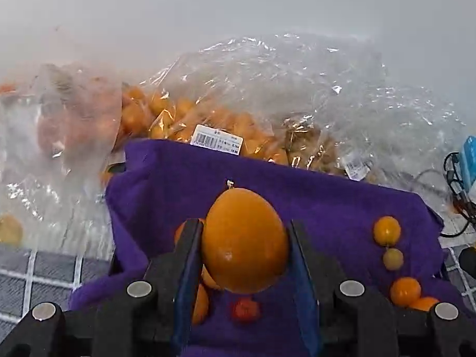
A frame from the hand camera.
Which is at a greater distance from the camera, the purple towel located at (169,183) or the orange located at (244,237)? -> The farther one is the purple towel.
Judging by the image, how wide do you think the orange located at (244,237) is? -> It's about 2.9 centimetres across.
